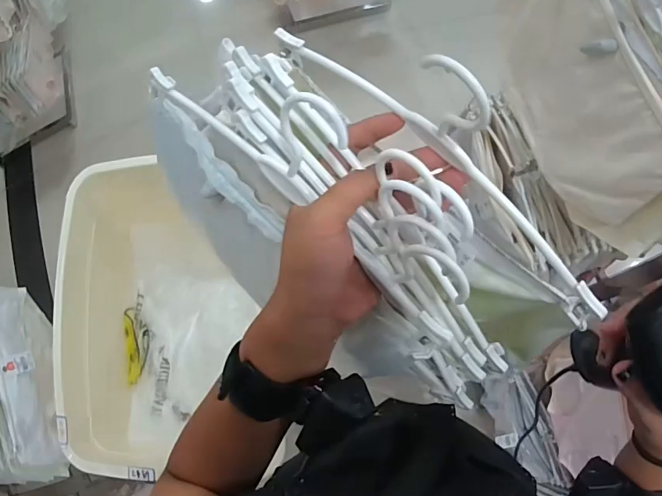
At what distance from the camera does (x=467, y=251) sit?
0.997 feet

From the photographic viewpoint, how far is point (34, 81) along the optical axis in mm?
1300

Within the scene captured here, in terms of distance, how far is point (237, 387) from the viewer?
0.976 feet

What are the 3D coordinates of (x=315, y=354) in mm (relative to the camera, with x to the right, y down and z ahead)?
(-10, 66, 293)

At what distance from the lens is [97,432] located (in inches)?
29.93

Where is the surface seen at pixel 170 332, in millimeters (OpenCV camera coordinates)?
(-357, 182, 1010)

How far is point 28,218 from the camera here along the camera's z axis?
1.65 metres

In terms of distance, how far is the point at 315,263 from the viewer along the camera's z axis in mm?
263

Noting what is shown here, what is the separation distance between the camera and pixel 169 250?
102.4 cm

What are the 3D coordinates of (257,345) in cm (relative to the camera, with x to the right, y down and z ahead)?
(-4.6, 5.9, 28.8)

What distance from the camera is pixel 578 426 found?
70.8 centimetres

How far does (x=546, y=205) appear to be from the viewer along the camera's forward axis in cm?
61.7
